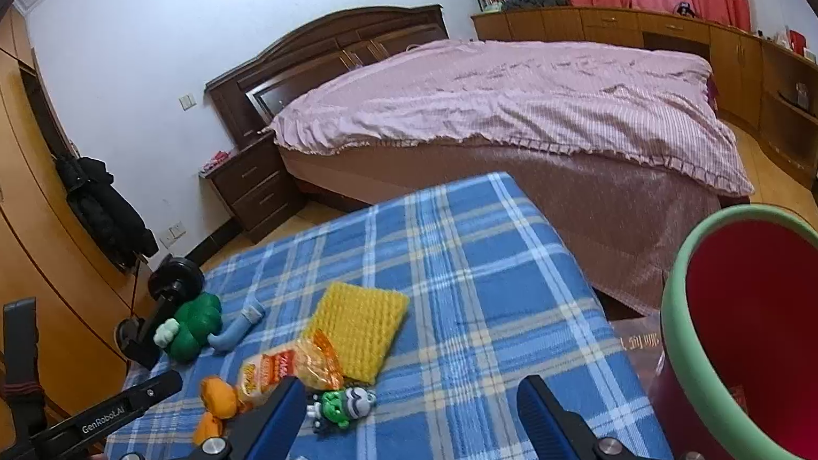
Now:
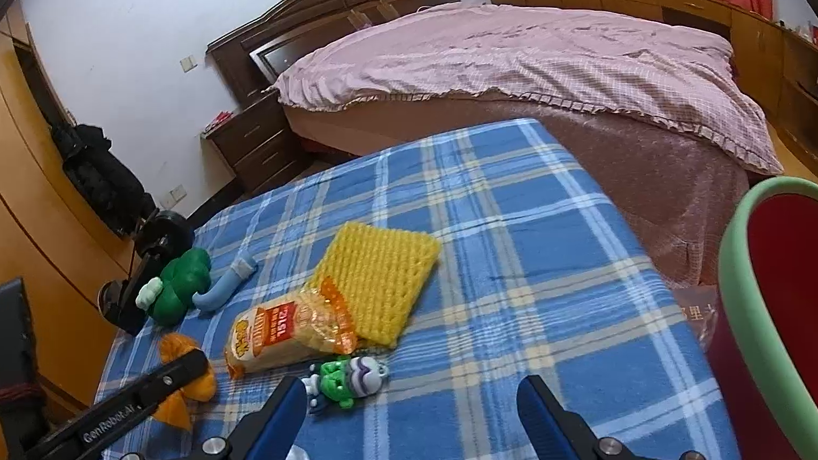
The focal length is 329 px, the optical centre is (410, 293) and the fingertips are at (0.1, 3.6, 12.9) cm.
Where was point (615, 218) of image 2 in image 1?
[566, 266]
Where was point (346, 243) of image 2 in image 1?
[332, 300]
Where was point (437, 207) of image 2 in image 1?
[416, 262]
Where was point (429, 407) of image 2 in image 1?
[407, 425]
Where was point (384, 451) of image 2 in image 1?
[373, 459]
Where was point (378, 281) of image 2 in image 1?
[359, 331]
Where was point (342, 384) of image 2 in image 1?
[340, 409]
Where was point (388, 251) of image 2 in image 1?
[366, 307]
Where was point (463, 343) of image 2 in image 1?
[433, 375]
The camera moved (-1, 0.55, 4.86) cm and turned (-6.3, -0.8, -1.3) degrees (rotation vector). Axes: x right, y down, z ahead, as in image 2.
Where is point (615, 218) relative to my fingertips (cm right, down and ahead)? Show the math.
In image 1: (566, 266)
Lens distortion: too large to triangulate
Depth ≈ 18.5 cm
Right of the camera ≈ 13.8 cm
Down from the camera ≈ -5.1 cm
From the fingertips = (right, down, depth) − fingertips = (13.8, -5.1, 18.5) − (0.1, 3.6, 12.9) = (13.7, -8.7, 5.6) cm
Between the fingers? no
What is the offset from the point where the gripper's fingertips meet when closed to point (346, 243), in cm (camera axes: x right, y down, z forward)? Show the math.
In image 1: (332, 300)
Lens distortion: too large to triangulate
Depth ≈ 22.0 cm
Right of the camera = (x − centre x) × depth ÷ focal length = (346 − 410) × 22.0 ÷ 329 = -4.3 cm
Down from the camera = (y − centre y) × depth ÷ focal length = (243 − 293) × 22.0 ÷ 329 = -3.3 cm
From the fingertips = (right, down, depth) − fingertips = (-4.3, -3.3, 22.0) − (0.1, 3.6, 12.9) = (-4.4, -6.9, 9.1) cm
Between the fingers? no
